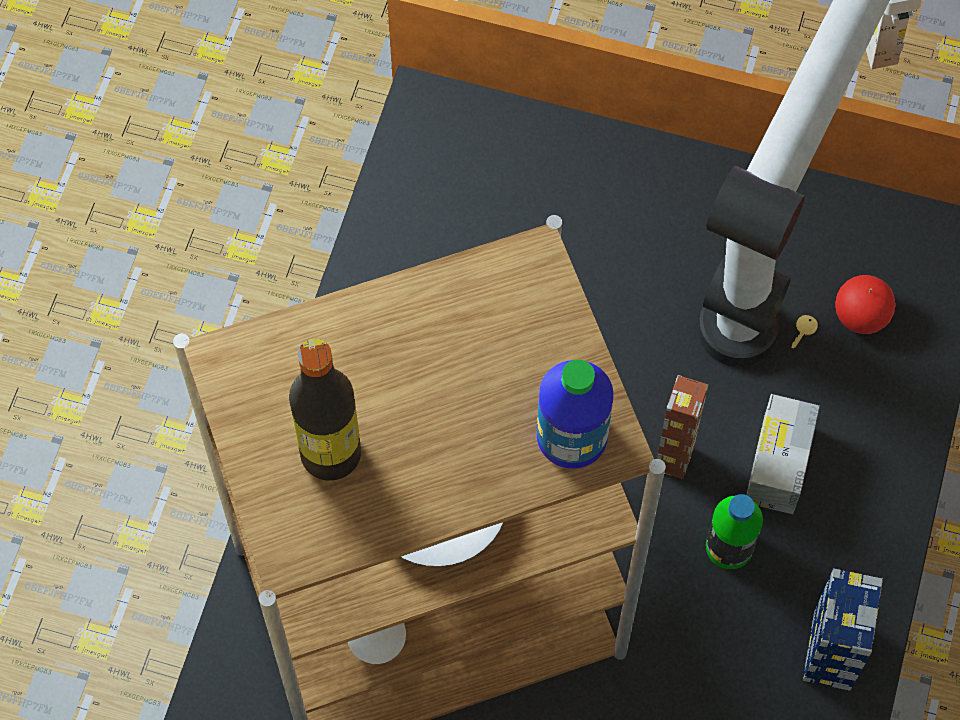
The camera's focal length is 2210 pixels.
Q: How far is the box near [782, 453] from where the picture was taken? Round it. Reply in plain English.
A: I'd say 276 cm.
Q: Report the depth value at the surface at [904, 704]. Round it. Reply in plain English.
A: Roughly 343 cm from the viewpoint.
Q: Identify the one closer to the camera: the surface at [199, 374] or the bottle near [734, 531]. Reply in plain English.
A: The surface at [199, 374] is closer.
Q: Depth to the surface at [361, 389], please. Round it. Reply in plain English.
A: That's 219 cm.
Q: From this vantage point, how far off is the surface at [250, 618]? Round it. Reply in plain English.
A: Looks like 275 cm.
